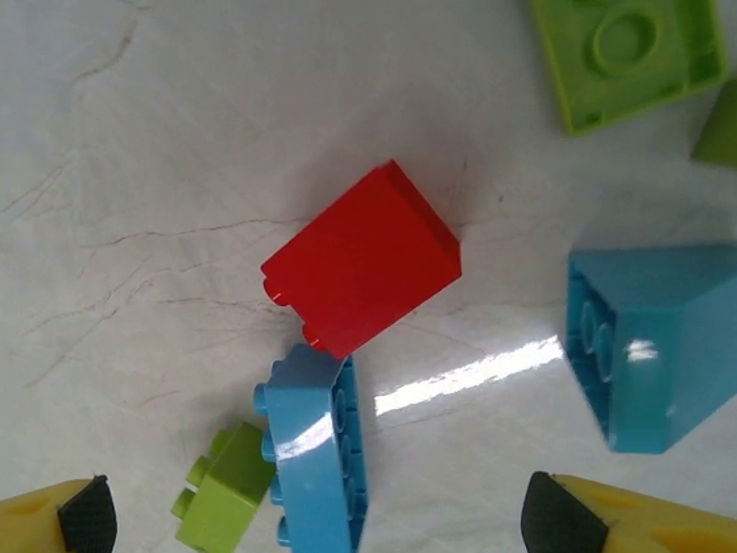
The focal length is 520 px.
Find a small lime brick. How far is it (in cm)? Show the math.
Pixel: (224, 491)
Edges: (191, 547), (259, 428)
Apparent size = sqrt((259 - 191)^2 + (547 - 428)^2) = 137 px
Real size: about 4.4 cm
Distance = focal length * real size / apparent size = 520 * 4.4 / 137 = 16.7 cm
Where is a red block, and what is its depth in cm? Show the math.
Pixel: (361, 260)
Edges: (320, 214), (402, 317)
Apparent size = sqrt((402 - 320)^2 + (317 - 214)^2) = 132 px
Real size: about 3.1 cm
Distance = focal length * real size / apparent size = 520 * 3.1 / 132 = 12.2 cm
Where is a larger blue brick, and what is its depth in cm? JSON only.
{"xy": [651, 347], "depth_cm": 9.7}
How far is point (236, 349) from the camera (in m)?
0.176
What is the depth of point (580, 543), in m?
0.075
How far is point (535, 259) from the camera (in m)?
0.142
